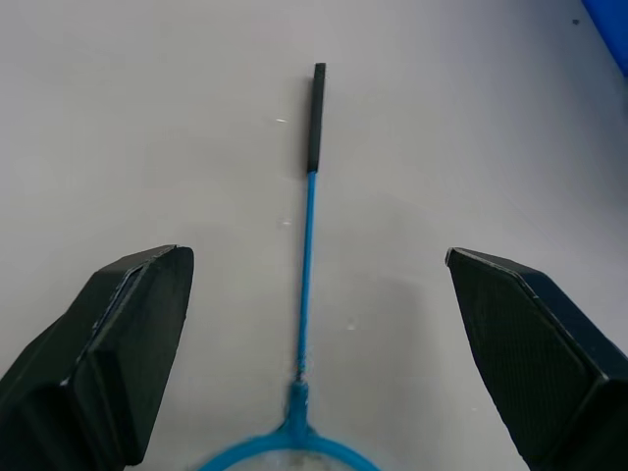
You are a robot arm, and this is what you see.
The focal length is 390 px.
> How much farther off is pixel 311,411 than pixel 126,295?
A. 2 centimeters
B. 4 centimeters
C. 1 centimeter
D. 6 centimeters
B.
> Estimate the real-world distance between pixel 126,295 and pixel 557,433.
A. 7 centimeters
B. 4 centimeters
A.
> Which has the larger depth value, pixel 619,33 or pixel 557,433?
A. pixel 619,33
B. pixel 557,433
A.
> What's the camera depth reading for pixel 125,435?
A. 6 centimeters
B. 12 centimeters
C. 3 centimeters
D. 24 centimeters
A.
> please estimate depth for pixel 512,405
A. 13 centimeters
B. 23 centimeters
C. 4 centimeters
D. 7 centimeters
D.
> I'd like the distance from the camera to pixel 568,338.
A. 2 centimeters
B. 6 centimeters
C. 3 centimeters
B.
